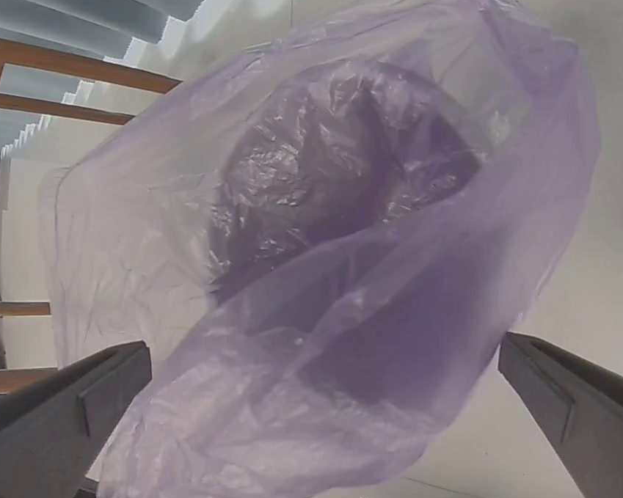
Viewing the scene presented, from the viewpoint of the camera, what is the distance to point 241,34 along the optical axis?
23.26 inches

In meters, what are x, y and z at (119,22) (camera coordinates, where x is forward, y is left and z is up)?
(0.638, 0.402, 0.441)

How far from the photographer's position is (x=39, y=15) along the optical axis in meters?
0.602

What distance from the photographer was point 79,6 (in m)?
0.559

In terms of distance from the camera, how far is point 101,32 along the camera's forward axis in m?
0.724

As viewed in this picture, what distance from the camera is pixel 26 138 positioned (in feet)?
5.559

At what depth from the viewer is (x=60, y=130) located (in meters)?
1.261

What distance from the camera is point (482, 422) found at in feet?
1.292

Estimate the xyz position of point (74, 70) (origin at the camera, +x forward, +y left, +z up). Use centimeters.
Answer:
(36.7, 28.0, 19.3)

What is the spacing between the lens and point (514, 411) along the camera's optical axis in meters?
0.371

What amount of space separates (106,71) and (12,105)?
35.6 cm

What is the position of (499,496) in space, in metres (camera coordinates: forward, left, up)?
(0.384, -0.206, -0.293)

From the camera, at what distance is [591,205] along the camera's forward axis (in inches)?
12.16
